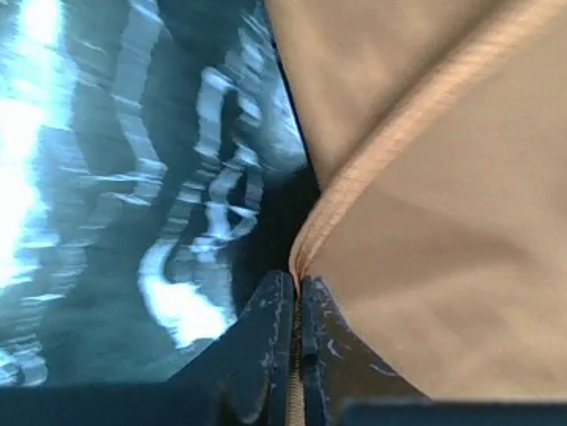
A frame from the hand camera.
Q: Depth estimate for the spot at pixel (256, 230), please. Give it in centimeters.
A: 17.9 centimeters
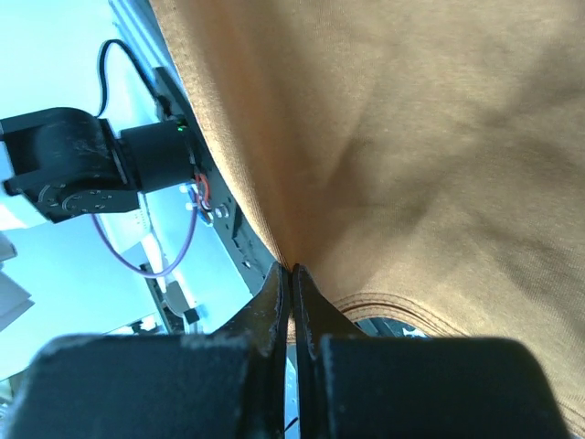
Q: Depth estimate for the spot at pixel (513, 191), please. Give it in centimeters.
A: 12.8 centimeters
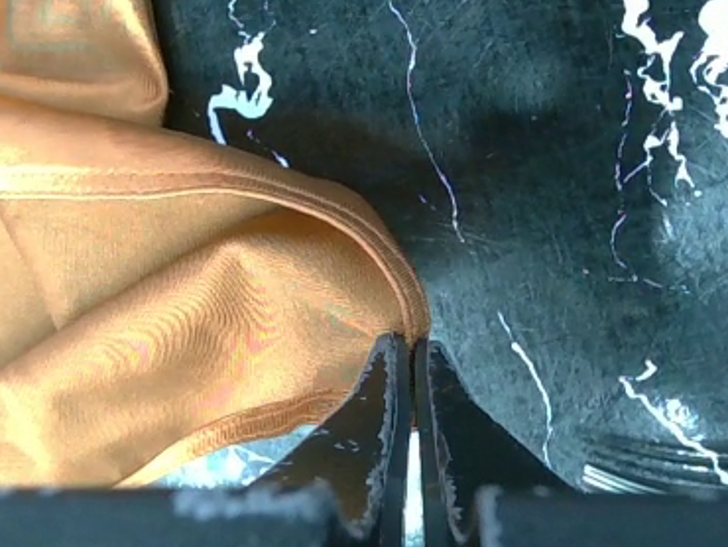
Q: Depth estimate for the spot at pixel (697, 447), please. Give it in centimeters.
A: 21.2 centimeters
